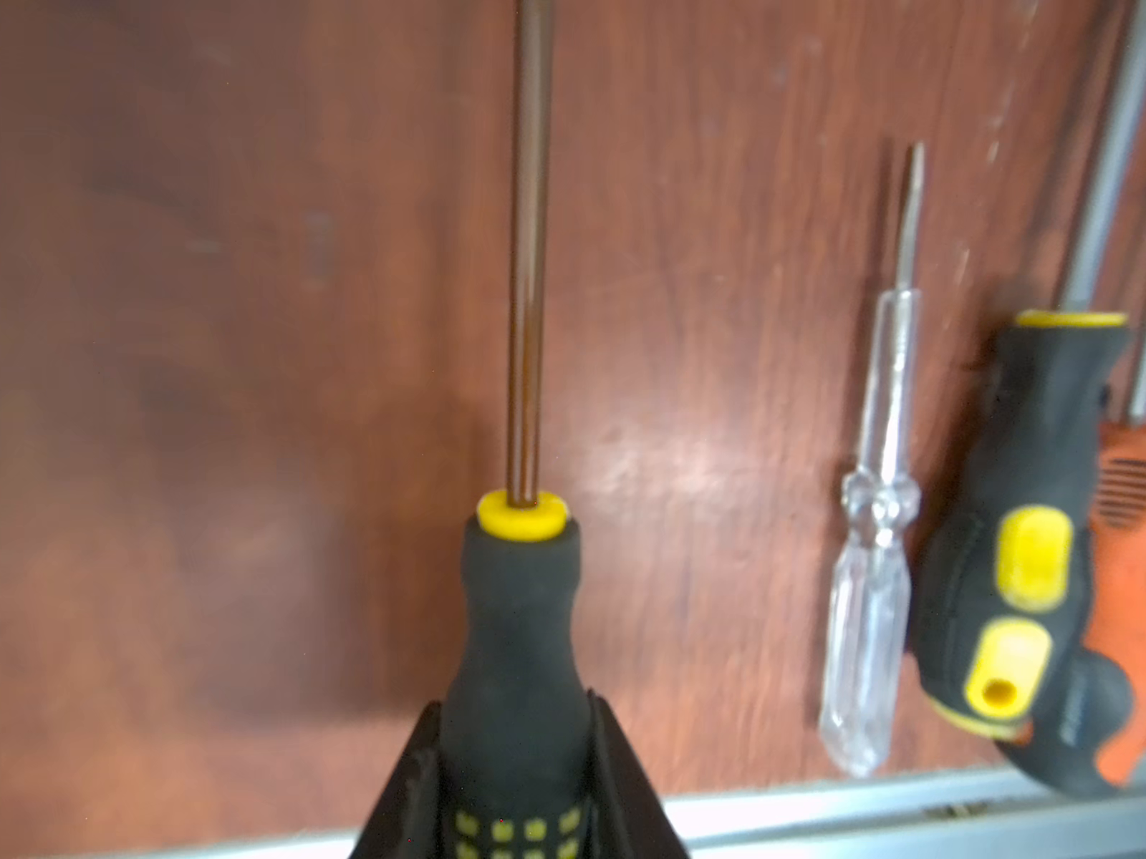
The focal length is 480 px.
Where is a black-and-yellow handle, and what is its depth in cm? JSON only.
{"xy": [1003, 577], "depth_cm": 9.9}
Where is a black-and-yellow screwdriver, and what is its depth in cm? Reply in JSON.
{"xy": [516, 779], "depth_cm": 6.6}
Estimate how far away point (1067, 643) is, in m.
0.099
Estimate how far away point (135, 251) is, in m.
0.082
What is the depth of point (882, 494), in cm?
10.4
